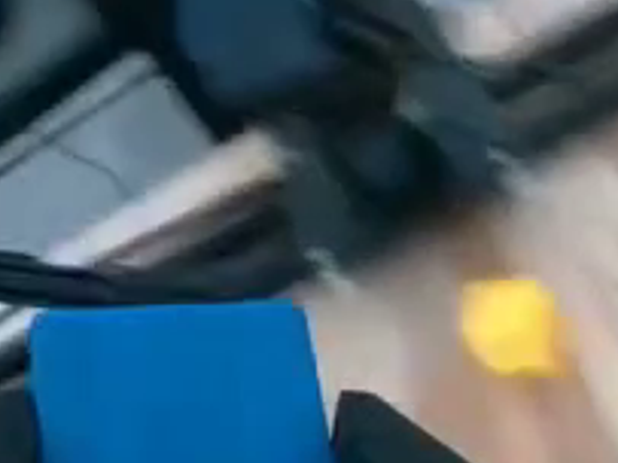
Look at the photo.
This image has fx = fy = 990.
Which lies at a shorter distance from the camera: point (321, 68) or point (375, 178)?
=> Point (321, 68), by the look of it.
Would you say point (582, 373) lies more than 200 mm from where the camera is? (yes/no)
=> Yes
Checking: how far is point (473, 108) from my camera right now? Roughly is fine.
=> Somewhere near 579 mm.
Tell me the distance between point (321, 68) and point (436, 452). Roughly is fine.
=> ~403 mm
